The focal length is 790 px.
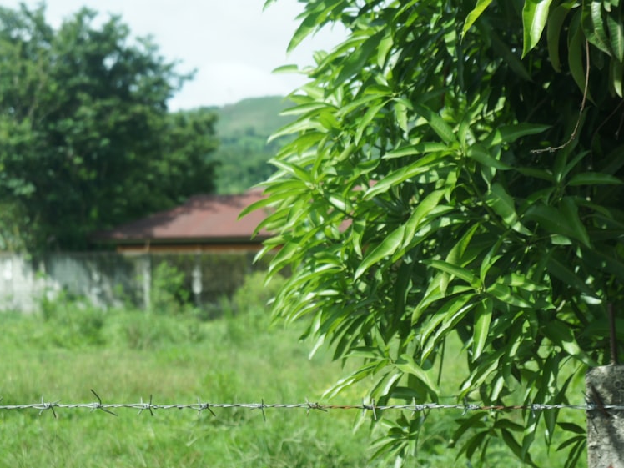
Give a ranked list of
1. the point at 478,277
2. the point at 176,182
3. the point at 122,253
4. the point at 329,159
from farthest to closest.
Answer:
the point at 176,182, the point at 122,253, the point at 329,159, the point at 478,277

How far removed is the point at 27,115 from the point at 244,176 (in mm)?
49255

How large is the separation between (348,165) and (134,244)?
2213 cm

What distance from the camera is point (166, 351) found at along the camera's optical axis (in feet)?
36.7

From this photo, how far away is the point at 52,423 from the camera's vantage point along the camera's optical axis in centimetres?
629

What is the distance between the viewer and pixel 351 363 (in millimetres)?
10357

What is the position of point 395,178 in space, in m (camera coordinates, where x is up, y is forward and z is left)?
(0.21, 2.98, -0.31)

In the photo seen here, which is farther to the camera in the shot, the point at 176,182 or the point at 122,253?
the point at 176,182

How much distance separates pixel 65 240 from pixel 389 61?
22367 mm

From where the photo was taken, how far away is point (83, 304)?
67.1 ft

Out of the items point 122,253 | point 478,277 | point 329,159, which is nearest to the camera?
point 478,277

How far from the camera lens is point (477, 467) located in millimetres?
3763

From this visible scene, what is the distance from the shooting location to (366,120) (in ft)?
10.4

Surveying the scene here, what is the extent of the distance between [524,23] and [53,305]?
570 inches

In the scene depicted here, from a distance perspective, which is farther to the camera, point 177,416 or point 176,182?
point 176,182

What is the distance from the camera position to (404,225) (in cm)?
306

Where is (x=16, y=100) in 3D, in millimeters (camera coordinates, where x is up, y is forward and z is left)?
(4002, 23497, 8865)

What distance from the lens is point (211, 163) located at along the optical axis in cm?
3248

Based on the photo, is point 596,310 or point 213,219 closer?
point 596,310

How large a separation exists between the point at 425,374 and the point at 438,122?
38.8 inches

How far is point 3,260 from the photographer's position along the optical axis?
76.2 ft

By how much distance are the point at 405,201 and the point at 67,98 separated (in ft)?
72.0

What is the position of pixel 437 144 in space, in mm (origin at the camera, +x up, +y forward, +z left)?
(335, 2991, -471)
